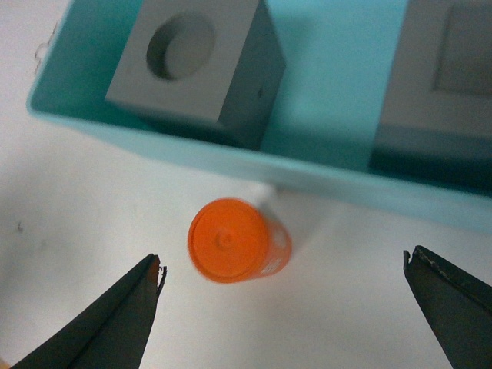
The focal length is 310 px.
Suppose the fingertips of the gripper sit at the origin. Along the camera axes, x forward, y left, z up, where is the small orange cylinder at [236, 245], in inches? (2.6, 0.5, -0.3)
